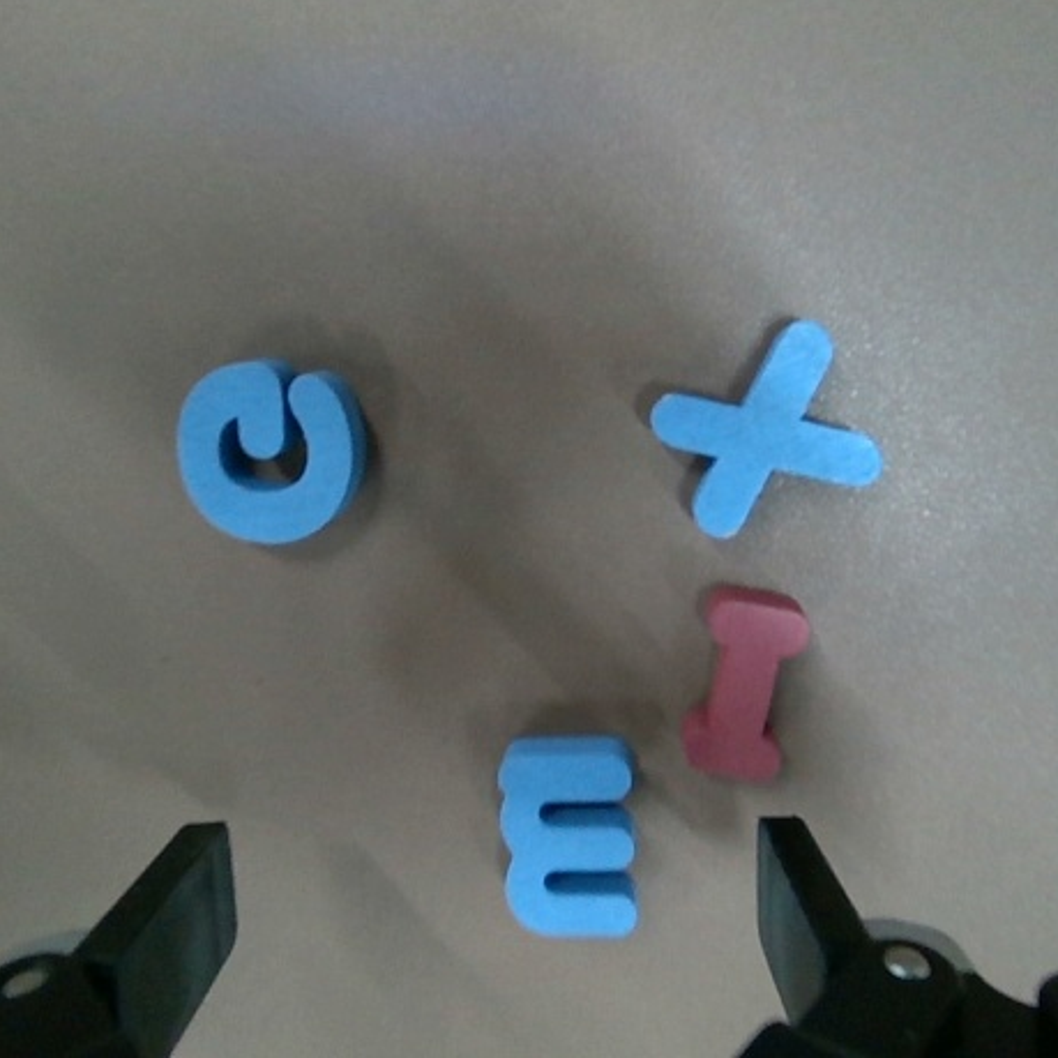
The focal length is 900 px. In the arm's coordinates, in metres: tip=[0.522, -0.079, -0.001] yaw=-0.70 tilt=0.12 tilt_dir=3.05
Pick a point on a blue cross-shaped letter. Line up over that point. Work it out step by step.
Blue cross-shaped letter: at (759, 436)
Where the gripper would land: (497, 833)
Gap right in the picture ≈ 0.045 m
Gap up in the picture ≈ 0.073 m
Picture right, in the arm's axes = (cos(yaw), sin(yaw)) = (cos(-0.70), sin(-0.70)) = (0.765, -0.644)
Picture up, in the arm's axes = (-sin(yaw), cos(yaw)) = (0.644, 0.765)
Move = gap right × picture right + gap up × picture up = 0.045 × (0.765, -0.644) + 0.073 × (0.644, 0.765) = (0.081, 0.027) m
Target = tip + move = (0.522, -0.079) + (0.081, 0.027) = (0.603, -0.052) m
Length of the move = √(0.081² + 0.027²) = 0.085 m
Lined up before the move (within 0.02 m)? 0.085 ≥ 0.02, so no
